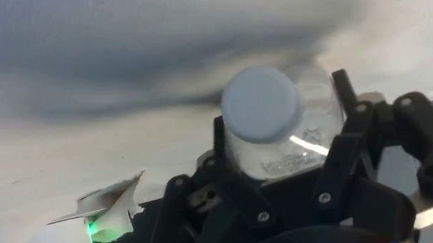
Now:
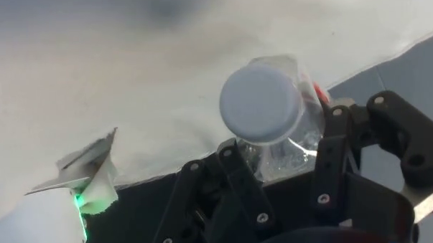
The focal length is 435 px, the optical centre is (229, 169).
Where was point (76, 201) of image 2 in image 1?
[89, 230]
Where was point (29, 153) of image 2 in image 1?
[53, 194]
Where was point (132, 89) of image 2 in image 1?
[171, 145]
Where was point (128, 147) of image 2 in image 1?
[148, 181]
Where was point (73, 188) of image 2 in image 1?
[87, 217]
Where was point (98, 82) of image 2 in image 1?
[142, 144]
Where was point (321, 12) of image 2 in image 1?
[374, 80]
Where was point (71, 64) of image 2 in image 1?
[123, 135]
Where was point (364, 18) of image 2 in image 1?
[411, 80]
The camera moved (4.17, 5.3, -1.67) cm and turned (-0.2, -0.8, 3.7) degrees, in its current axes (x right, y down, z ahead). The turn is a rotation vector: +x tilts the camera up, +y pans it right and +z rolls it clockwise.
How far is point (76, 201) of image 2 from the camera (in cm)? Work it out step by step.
In image 1: (89, 230)
Lens distortion: small
With the camera's turn undone = (89, 230) rotated by (0.2, 0.8, -3.7) degrees = (100, 237)
Disparity in y = 237 - 201 = 36 px
Pixels from centre = 237 - 169 = 68 px
Depth = (focal length × move down - pixels from centre × move ahead) / disparity = (435 × 5.3 - 68 × (-1.67)) / 36 = (2305.5 - (-113.56)) / 36 = 2419.06 / 36 = 67.2 cm
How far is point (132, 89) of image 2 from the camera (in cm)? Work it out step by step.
In image 1: (171, 145)
Lens distortion: small
With the camera's turn undone = (171, 145) rotated by (0.2, 0.8, -3.7) degrees = (176, 147)
Disparity in y = 147 - 89 = 58 px
Pixels from centre = 147 - 169 = -22 px
Depth = (focal length × move down - pixels from centre × move ahead) / disparity = (435 × 5.3 - (-22) × (-1.67)) / 58 = (2305.5 - 36.74) / 58 = 2268.76 / 58 = 39.1 cm
